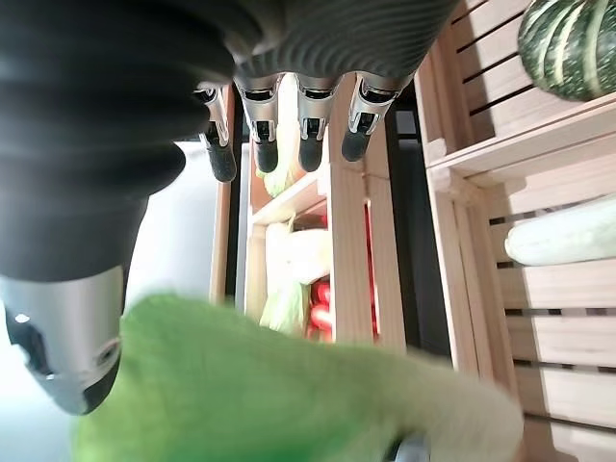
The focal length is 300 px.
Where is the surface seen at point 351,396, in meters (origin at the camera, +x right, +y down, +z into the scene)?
(0.028, 0.069, 0.142)

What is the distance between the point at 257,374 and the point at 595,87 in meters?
0.50

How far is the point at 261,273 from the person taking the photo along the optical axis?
2.610 ft

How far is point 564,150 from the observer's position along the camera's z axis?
43.4cm

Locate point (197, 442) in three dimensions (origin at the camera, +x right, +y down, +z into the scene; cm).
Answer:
(-3.4, 7.3, 11.5)

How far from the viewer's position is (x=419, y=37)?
7.7 cm

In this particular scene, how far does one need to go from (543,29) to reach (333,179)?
33.9 centimetres

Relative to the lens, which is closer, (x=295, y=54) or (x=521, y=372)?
(x=295, y=54)

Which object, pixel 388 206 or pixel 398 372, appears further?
pixel 388 206

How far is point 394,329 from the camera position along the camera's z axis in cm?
46.6

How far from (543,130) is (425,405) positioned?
414mm

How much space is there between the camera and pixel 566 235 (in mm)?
419

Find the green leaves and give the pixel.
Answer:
[289,403]

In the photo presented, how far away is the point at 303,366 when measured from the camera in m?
0.12

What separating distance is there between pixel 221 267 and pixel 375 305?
47.9cm

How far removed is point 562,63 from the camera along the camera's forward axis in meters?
0.39

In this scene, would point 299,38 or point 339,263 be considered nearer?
point 299,38

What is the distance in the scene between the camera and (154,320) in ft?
0.37
